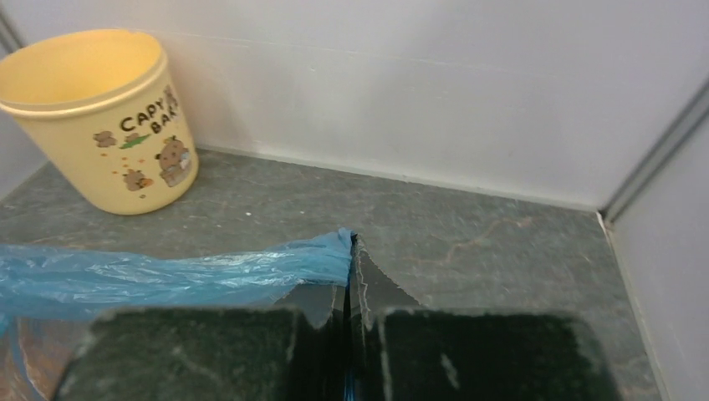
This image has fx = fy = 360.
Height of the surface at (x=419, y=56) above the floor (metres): 0.236
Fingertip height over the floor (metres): 0.384
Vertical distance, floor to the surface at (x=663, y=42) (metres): 0.294
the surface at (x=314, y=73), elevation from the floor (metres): 0.187
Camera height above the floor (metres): 0.506
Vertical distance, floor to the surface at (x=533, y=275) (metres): 0.000
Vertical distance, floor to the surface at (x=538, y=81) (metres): 0.220
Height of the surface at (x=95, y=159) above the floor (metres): 0.148
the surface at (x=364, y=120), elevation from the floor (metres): 0.106
